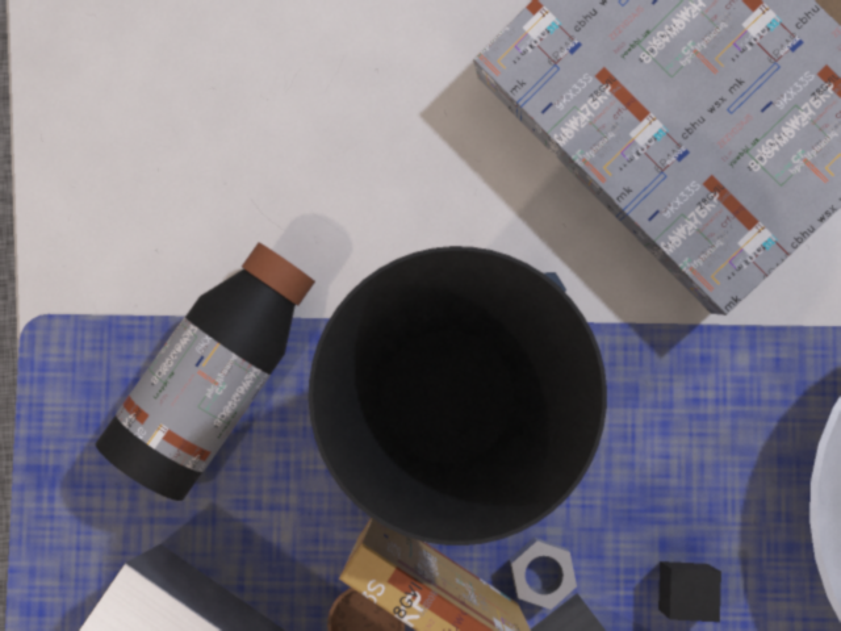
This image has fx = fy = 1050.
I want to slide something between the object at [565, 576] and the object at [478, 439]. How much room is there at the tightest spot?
41 millimetres

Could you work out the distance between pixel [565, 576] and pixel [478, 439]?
69 millimetres

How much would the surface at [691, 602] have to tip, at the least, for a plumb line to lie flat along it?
90 deg

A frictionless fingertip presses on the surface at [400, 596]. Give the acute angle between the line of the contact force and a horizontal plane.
90 deg

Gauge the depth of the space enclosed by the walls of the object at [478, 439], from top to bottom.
135 millimetres

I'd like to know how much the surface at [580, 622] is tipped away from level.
39 deg

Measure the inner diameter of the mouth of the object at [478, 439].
91 millimetres

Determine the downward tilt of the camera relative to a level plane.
85 deg

